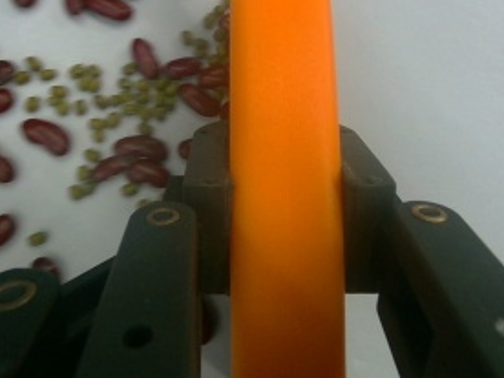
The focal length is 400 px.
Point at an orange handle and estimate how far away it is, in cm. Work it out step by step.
Pixel: (287, 282)
Endpoints: (231, 158), (338, 158)
Apparent span = 338 − 231 = 107 px
Actual span ≈ 2.0 cm
Depth = focal length × actual span / apparent span = 400 × 2.0 / 107 = 7.5 cm
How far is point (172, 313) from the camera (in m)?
0.051
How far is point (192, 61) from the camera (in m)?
0.144
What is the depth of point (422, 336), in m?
0.064
